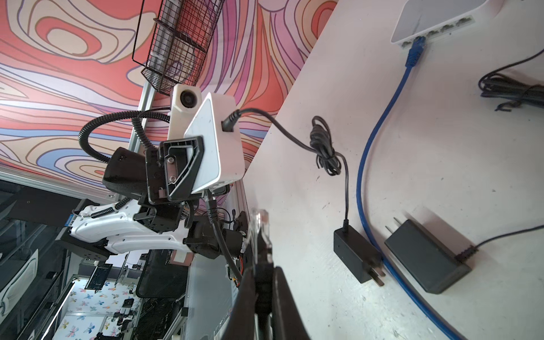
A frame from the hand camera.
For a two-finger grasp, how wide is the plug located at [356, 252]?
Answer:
Approx. 3.7 cm.
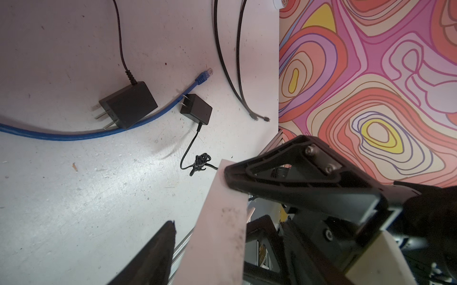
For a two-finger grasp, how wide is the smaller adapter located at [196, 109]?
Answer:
Approx. 5.3 cm.
